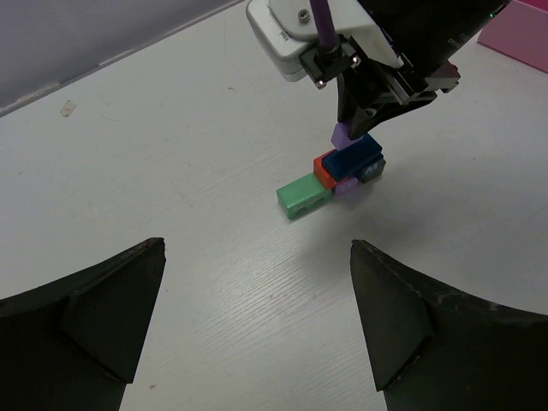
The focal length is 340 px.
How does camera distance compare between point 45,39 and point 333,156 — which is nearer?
point 333,156

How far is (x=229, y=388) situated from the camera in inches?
13.78

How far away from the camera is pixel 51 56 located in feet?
1.780

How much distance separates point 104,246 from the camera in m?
0.431

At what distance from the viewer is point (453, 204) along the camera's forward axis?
15.72 inches

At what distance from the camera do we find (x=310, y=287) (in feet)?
1.250

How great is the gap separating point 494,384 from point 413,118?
0.451 m

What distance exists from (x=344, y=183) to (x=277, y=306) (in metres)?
0.161

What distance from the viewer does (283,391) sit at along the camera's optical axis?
343 millimetres

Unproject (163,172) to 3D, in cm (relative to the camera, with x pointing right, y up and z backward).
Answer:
(-14.4, 5.0, -46.5)

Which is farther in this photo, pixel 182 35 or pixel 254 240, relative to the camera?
pixel 182 35

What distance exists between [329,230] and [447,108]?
0.241 m

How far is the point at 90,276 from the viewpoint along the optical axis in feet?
0.320

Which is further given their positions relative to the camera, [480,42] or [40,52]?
[40,52]

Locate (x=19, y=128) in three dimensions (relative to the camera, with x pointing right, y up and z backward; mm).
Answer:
(-397, 129, -532)

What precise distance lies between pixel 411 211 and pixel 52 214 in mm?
473

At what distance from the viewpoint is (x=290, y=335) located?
364 mm

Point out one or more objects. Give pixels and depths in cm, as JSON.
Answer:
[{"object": "purple block", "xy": [347, 187], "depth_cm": 40.9}, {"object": "pink tray", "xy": [518, 35], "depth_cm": 44.7}, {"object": "dark blue block", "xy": [353, 159], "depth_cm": 35.6}, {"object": "green block", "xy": [301, 193], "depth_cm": 39.7}, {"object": "red block", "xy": [324, 168], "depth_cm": 37.0}]
